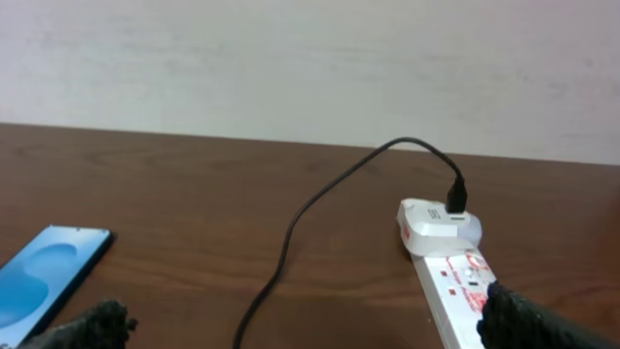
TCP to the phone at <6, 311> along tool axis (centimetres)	13.9
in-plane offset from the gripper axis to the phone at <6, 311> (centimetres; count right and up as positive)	[-22.1, -12.2]
